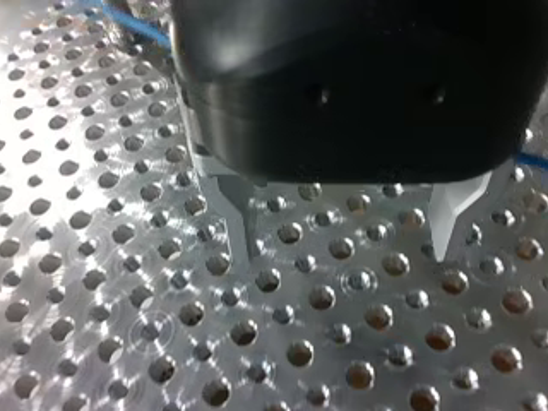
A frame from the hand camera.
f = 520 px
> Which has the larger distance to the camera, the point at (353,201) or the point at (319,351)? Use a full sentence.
Of the point at (353,201) and the point at (319,351), the more distant from the viewpoint is the point at (353,201).
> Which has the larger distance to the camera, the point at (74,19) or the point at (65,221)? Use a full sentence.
Of the point at (74,19) and the point at (65,221), the more distant from the viewpoint is the point at (74,19).
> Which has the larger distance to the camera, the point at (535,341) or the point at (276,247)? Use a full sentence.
Of the point at (535,341) and the point at (276,247), the more distant from the viewpoint is the point at (276,247).
